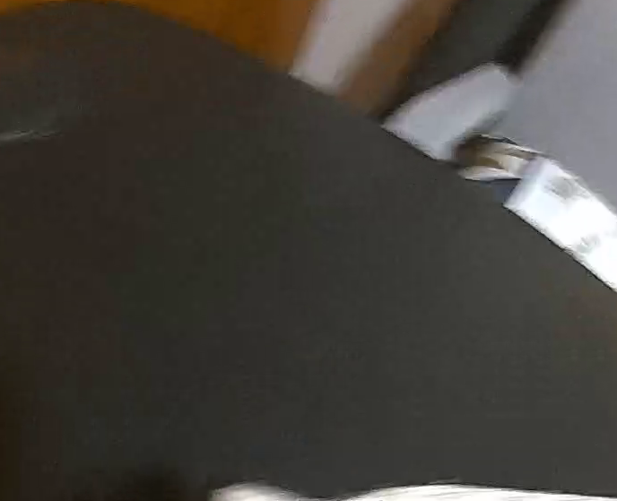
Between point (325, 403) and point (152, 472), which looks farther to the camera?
point (325, 403)

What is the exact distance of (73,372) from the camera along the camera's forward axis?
155 millimetres

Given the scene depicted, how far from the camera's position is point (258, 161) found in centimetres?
24.2

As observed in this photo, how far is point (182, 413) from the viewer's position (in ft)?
0.514

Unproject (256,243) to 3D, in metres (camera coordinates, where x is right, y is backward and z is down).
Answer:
(-0.019, -0.207, -0.003)

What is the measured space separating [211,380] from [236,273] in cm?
4.4

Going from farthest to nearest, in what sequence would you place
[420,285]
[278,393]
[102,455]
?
[420,285] → [278,393] → [102,455]

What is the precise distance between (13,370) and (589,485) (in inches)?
8.33

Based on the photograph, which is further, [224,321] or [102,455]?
[224,321]

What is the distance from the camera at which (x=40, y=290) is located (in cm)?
17.0

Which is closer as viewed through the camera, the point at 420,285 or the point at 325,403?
the point at 325,403

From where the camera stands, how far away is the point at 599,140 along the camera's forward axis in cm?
70.6

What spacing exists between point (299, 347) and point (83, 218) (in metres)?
0.094

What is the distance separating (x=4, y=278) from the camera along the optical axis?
169 mm

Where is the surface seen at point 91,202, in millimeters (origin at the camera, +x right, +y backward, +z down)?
(-83, -201, -21)

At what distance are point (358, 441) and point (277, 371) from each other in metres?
0.034

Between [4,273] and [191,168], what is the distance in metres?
0.090

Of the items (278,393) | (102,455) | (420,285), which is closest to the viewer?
(102,455)

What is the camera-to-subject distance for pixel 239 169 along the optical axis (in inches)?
9.23

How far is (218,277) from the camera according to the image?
0.629ft

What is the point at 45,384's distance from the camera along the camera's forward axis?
150mm

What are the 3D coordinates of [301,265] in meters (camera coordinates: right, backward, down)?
(-0.003, -0.206, 0.006)
